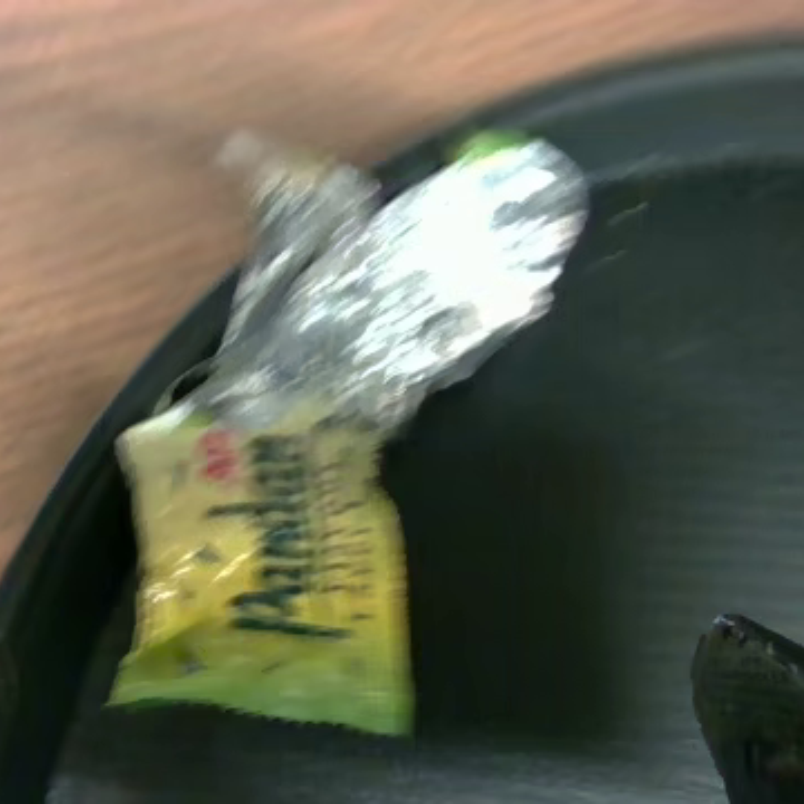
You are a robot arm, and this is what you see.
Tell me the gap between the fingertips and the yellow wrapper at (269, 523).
Around 4.1 cm to the yellow wrapper at (269, 523).
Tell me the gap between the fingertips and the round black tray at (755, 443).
Around 10.4 cm to the round black tray at (755, 443).
